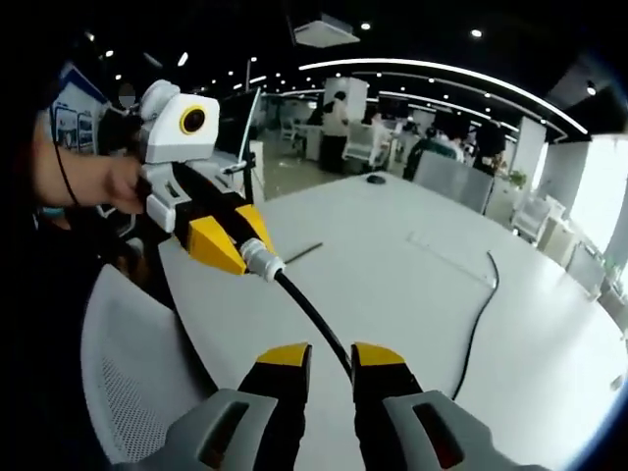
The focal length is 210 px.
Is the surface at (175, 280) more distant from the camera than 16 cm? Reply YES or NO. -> YES
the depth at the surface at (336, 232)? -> 57.4 cm
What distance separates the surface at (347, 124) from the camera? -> 285.5 cm
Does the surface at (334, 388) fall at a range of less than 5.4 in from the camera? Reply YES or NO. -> NO
